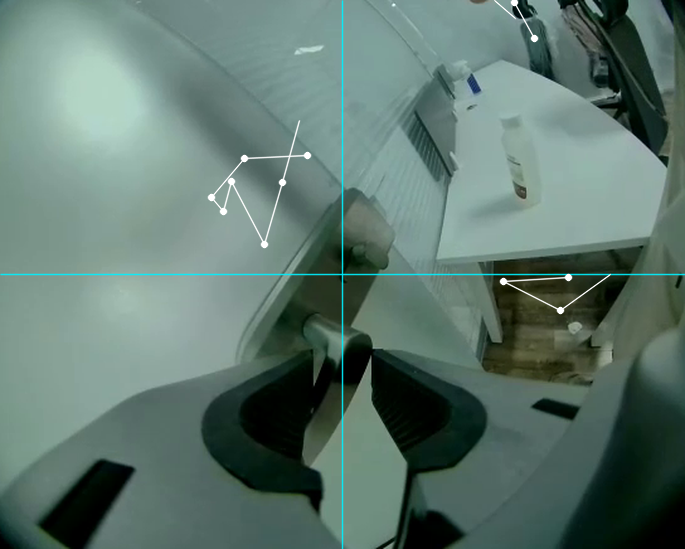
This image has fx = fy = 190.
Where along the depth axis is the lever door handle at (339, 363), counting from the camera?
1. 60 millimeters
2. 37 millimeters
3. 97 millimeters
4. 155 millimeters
3. 97 millimeters
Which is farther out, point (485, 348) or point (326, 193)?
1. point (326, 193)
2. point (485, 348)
2. point (485, 348)
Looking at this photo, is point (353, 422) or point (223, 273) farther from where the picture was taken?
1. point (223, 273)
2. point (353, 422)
2. point (353, 422)
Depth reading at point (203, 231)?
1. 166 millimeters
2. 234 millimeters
1. 166 millimeters
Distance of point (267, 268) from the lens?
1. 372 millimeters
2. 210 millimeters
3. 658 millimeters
2. 210 millimeters
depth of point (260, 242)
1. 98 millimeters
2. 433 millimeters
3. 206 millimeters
3. 206 millimeters
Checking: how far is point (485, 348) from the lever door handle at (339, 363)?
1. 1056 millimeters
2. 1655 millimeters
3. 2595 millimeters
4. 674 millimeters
1. 1056 millimeters
